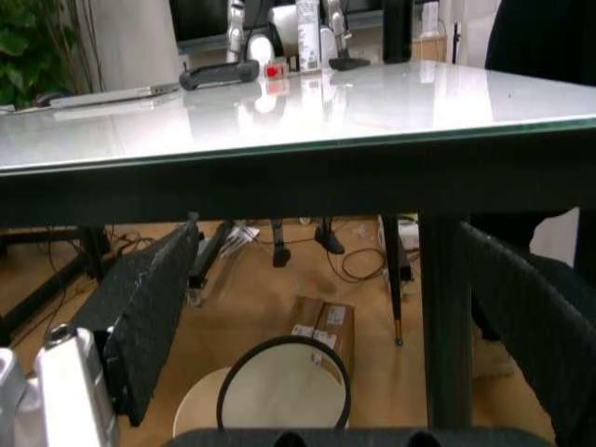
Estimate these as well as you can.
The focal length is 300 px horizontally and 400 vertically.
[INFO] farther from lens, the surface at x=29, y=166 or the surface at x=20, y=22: the surface at x=20, y=22
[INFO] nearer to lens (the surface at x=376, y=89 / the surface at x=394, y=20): the surface at x=376, y=89
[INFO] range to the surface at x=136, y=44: 255.4cm
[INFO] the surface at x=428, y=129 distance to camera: 18.3cm
